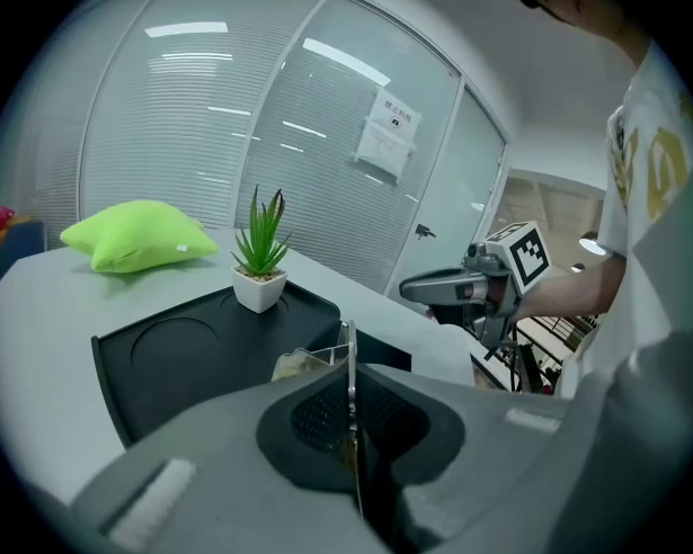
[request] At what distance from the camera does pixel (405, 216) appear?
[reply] approx. 1.076 m
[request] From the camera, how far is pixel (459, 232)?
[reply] approx. 1.324 m
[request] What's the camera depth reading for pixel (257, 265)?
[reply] approx. 0.171 m
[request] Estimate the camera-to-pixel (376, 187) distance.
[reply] approx. 0.919 m
